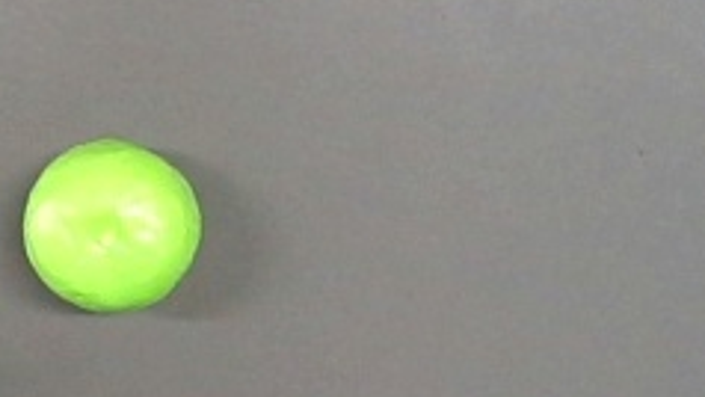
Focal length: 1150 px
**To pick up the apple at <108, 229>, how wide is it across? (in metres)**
roughly 0.078 m

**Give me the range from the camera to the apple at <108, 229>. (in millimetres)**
roughly 482 mm

